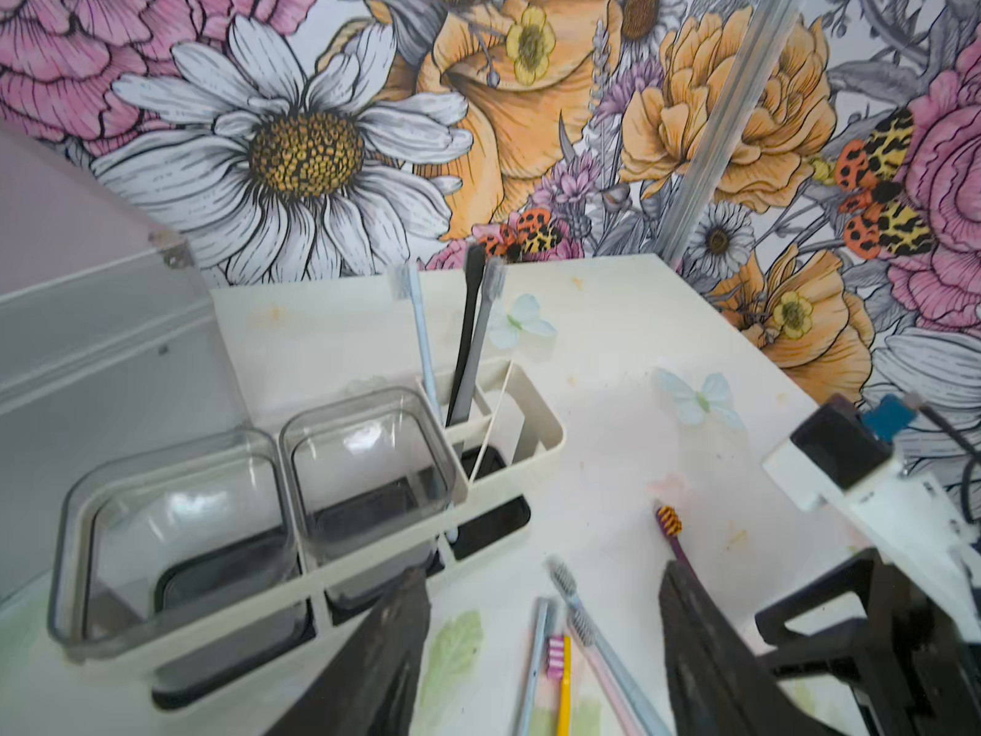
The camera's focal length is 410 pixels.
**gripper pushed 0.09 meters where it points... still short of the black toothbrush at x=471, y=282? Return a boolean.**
True

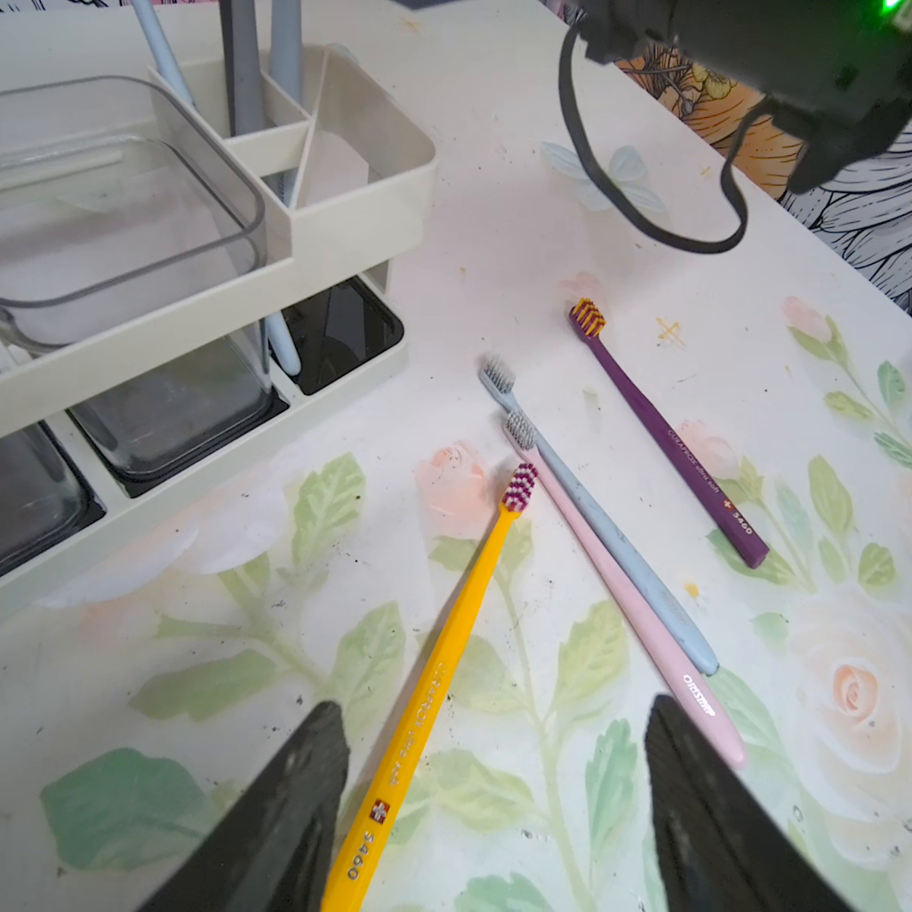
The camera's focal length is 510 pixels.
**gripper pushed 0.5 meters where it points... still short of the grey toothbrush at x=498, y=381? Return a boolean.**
False

